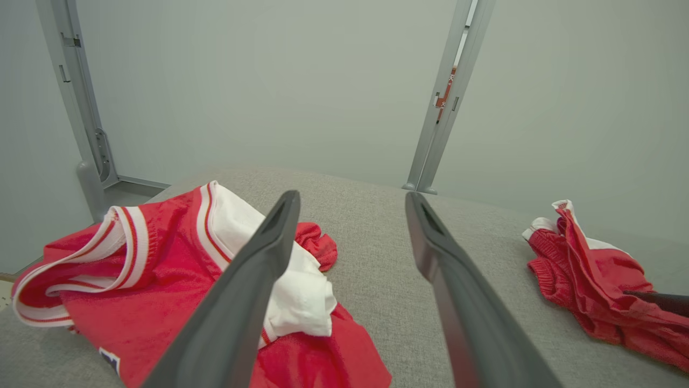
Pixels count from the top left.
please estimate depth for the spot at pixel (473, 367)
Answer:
It's roughly 5.2 centimeters from the lens.
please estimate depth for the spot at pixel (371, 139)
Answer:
It's roughly 73.7 centimeters from the lens.
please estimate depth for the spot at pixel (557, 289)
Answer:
It's roughly 25.8 centimeters from the lens.
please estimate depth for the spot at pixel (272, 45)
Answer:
It's roughly 65.8 centimeters from the lens.
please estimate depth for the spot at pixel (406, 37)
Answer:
It's roughly 61.8 centimeters from the lens.
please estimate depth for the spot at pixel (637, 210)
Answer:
It's roughly 72.5 centimeters from the lens.
